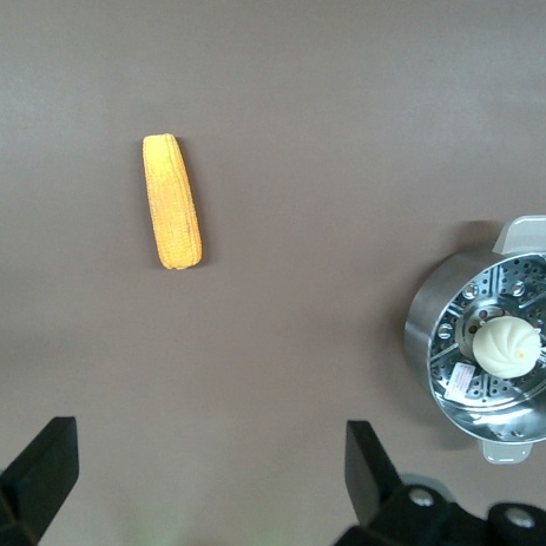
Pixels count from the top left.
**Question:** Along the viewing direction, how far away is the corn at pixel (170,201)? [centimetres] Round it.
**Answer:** 51cm.

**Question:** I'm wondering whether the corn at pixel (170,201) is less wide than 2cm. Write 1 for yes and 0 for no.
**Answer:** 0

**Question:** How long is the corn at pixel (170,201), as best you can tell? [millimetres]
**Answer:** About 151mm.

